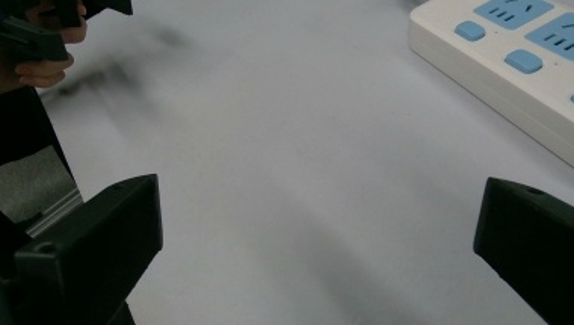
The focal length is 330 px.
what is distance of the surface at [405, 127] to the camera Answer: ~22.2cm
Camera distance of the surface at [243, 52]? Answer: ~33.0cm
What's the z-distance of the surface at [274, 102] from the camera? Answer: ~27.5cm
